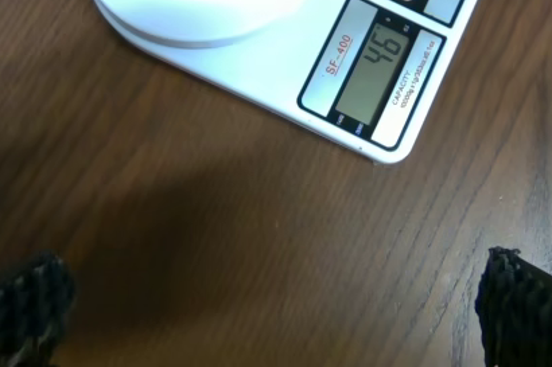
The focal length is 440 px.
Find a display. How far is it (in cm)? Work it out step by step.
Pixel: (385, 46)
Endpoints: (352, 118), (392, 31)
Size in the image = √((392 - 352)² + (118 - 31)²) = 96 px
Physical size ≈ 5.0 cm
Distance = focal length · physical size / size in the image = 440 · 5.0 / 96 = 22.9 cm
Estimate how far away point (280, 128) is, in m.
0.24
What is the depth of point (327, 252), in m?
0.22
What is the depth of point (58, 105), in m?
0.25
